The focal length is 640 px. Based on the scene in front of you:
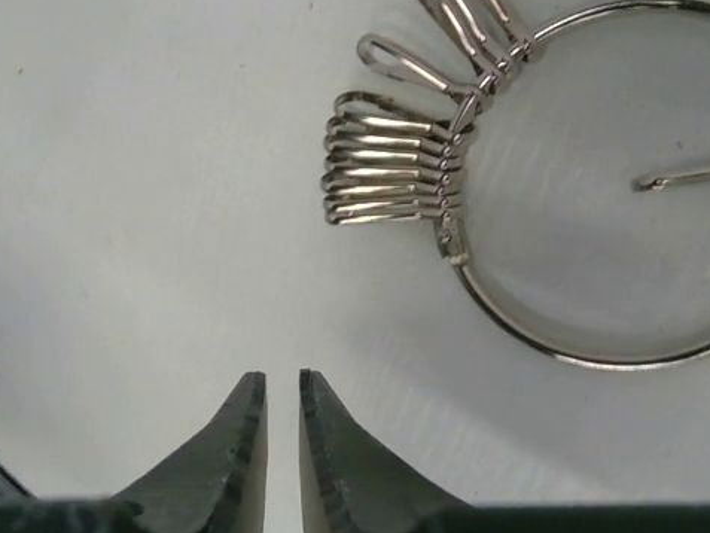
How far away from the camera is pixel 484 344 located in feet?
0.566

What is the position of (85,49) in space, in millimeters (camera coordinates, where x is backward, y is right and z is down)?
(-235, -101, -81)

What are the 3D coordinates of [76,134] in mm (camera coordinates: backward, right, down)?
(-243, -108, -51)

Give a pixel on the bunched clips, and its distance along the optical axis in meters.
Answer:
[401, 167], 0.176 meters

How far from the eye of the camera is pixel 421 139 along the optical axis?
0.569ft

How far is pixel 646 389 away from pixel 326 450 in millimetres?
94

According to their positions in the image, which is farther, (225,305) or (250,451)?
(225,305)

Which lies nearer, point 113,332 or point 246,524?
point 246,524

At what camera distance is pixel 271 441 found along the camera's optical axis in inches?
8.26

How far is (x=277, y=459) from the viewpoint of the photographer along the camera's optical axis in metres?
0.209

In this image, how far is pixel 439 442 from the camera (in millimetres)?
181

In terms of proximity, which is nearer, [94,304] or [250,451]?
[250,451]

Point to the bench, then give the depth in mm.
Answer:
(27, 167), 260 mm

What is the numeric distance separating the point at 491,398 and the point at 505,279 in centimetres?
3.2

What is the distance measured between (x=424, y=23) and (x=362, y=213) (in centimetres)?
5.2

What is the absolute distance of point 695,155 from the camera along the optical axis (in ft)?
0.483

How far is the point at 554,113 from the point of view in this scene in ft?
0.524

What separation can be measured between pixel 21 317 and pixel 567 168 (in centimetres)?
23.3

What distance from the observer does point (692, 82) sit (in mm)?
146
